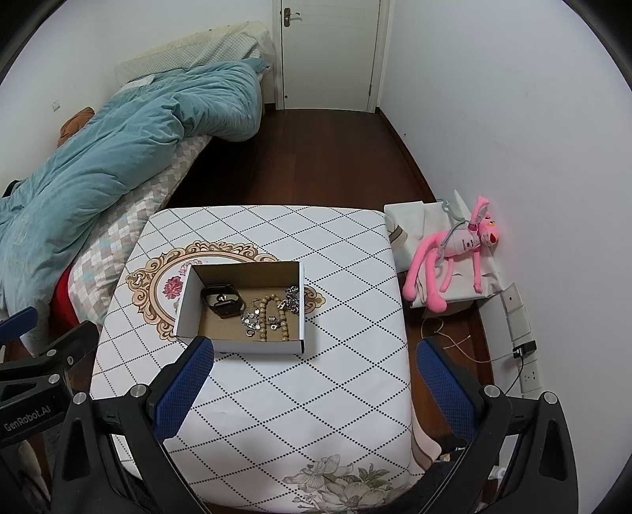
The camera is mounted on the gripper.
The Euclidean distance from the black watch seen at (221, 300) to the teal duvet seen at (118, 157) measures 48 centimetres.
The range from the camera to point (392, 119) is 161 centimetres.
Of the black watch seen at (221, 300) and the pink plush toy seen at (454, 253), the one farther from the camera is the pink plush toy.
Measured from the camera, the farther of the teal duvet seen at (118, 157) and the table seen at (296, 395) is the teal duvet.
The distance from the camera to the open cardboard box seen at (301, 300) comes out to 32 centimetres.
The image puts point (204, 290) at a depth of 38 centimetres.
The range from the camera to point (216, 281) is 38 centimetres.
